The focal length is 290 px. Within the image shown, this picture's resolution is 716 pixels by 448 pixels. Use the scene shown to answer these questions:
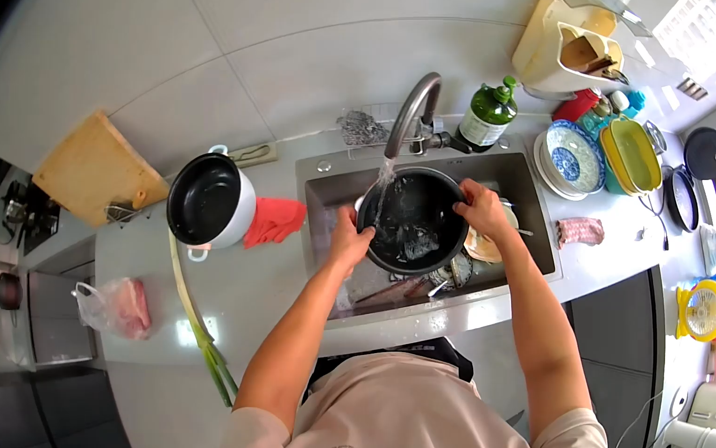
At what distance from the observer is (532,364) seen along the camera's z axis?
32.5 cm

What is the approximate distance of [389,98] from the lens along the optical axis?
63.1 cm

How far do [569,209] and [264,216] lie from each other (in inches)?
34.53

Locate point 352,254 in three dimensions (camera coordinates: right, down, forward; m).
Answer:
(-0.010, 0.052, 0.500)

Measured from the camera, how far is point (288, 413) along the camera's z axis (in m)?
0.312

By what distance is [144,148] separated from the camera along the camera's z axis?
720 mm

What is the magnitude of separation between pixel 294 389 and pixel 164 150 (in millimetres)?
799

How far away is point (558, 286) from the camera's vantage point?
62.4cm

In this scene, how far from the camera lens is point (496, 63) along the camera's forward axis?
55.0 centimetres

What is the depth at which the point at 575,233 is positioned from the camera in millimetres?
636

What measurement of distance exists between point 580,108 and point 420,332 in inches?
32.31

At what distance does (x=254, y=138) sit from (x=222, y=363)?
60.1 centimetres

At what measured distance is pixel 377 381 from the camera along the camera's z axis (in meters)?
0.401

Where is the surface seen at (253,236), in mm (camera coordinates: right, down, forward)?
(-264, 28, 689)

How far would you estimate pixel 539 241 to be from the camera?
2.286 ft

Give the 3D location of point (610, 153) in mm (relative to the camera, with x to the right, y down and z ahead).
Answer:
(741, -236, 588)

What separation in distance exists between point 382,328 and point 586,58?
0.720 metres
